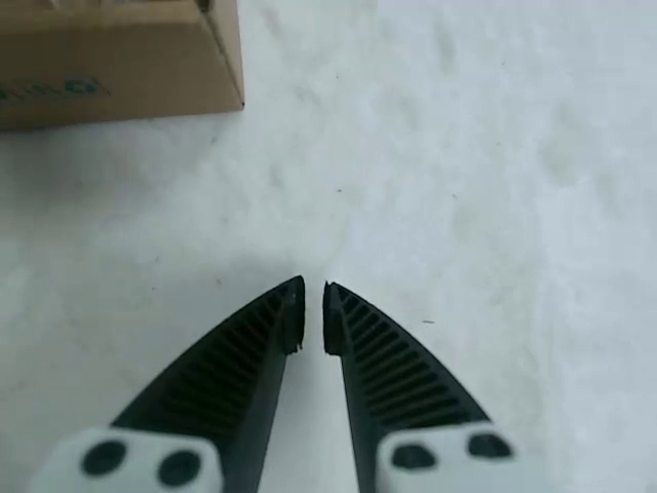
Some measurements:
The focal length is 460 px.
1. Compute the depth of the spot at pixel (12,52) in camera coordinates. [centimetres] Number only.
11.2
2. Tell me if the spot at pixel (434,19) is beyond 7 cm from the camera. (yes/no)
Yes
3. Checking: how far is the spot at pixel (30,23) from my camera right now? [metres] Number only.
0.102
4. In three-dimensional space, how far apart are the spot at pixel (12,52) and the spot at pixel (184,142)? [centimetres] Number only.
6.3
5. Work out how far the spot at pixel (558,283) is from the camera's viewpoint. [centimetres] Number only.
16.4
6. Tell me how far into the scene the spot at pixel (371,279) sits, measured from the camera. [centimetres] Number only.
16.3
